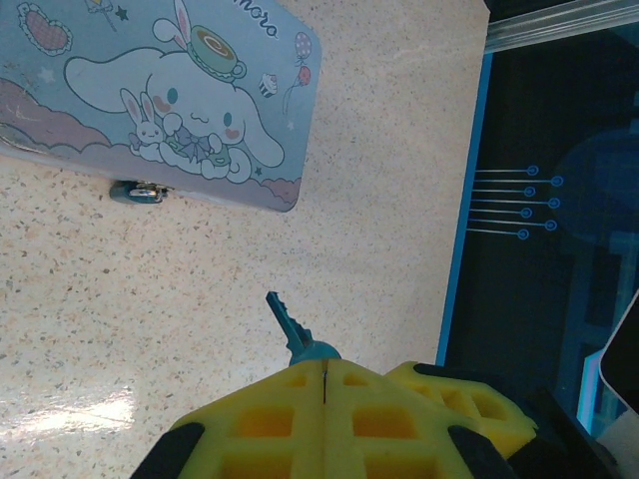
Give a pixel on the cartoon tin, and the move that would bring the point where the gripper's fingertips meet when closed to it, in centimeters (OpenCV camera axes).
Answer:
[200, 59], offset (-6.6, -13.2, 11.6)

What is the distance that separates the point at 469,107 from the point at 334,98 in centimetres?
35.8

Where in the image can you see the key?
[285,324]

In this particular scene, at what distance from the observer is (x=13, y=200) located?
0.705ft

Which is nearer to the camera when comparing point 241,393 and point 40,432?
point 241,393

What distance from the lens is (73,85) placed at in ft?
0.549

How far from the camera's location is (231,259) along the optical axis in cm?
32.8

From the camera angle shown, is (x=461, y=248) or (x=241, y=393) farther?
(x=461, y=248)

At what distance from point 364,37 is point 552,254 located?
0.451m

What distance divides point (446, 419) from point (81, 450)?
0.282m

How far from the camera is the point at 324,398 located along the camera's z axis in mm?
71

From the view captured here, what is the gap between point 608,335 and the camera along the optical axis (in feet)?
1.829

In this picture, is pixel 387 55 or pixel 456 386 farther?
pixel 387 55

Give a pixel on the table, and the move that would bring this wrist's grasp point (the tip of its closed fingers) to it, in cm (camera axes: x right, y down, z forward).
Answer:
(349, 201), offset (3.3, -7.7, 34.6)

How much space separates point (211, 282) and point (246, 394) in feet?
0.834

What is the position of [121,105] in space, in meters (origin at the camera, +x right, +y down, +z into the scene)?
(-0.094, -0.063, 0.182)

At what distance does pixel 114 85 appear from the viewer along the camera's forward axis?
17.9 cm

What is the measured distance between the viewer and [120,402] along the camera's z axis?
26.9 cm

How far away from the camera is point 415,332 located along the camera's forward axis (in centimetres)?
58.8

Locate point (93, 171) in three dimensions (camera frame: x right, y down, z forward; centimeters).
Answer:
(-10.7, -3.2, 18.2)
